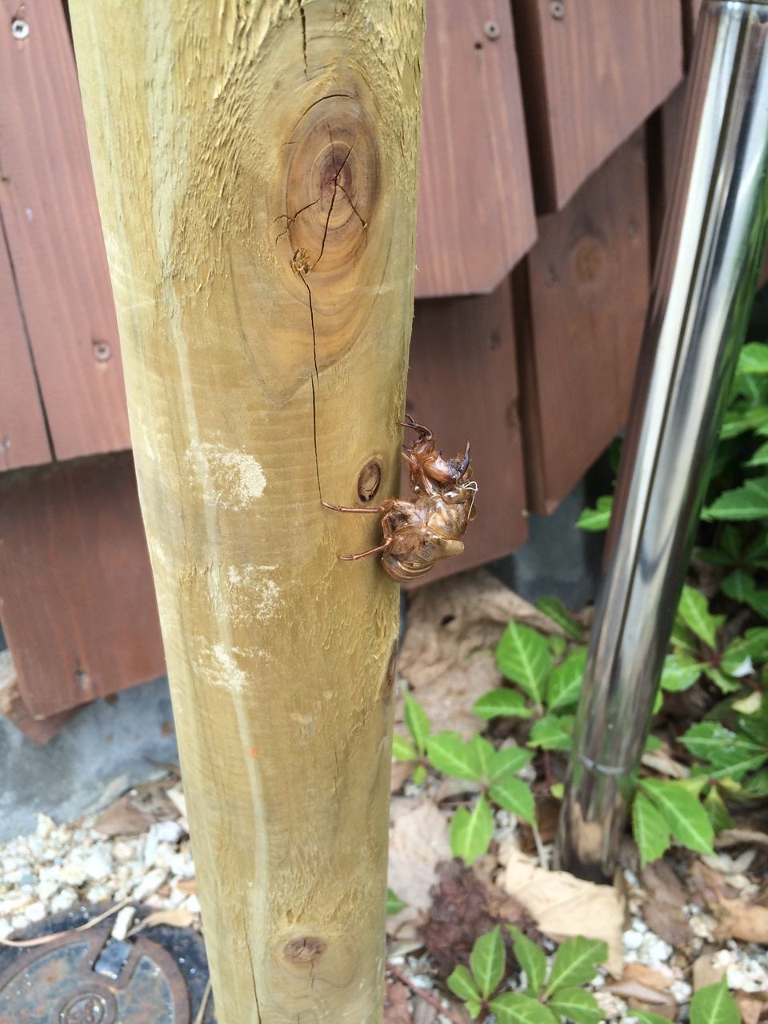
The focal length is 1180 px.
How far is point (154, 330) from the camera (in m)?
0.37
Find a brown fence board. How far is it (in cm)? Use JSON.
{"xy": [582, 322], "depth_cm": 70.0}
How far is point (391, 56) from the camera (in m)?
0.35
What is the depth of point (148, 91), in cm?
34.5
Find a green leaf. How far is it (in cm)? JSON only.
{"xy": [681, 813], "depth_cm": 63.5}
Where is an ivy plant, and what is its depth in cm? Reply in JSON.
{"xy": [490, 785], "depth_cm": 65.1}
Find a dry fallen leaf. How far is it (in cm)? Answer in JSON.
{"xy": [415, 860], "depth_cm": 66.2}
